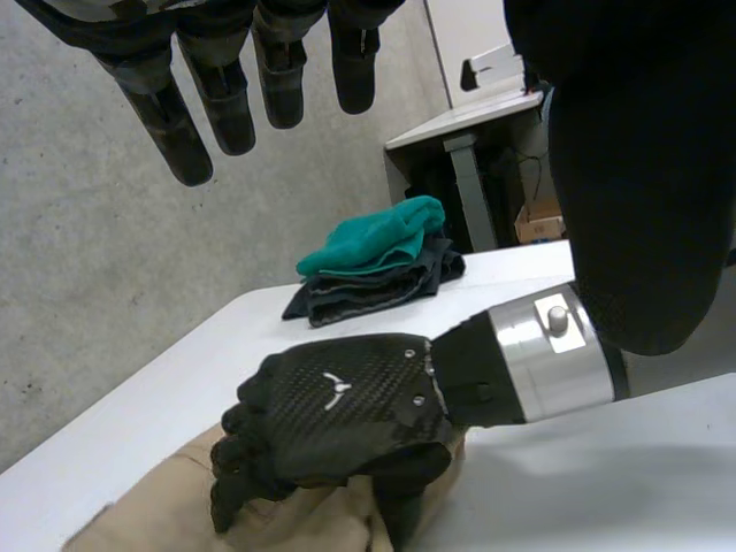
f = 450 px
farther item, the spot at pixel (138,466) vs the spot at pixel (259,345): The spot at pixel (259,345).
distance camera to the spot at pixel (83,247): 71.1 cm.
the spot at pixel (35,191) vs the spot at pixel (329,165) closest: The spot at pixel (35,191).
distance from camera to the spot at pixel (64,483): 50.3 cm.
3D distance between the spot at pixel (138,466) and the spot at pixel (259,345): 24.0 cm.
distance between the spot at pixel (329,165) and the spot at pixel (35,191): 85.6 cm.
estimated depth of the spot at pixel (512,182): 199.8 cm.
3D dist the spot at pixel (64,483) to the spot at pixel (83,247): 36.6 cm.
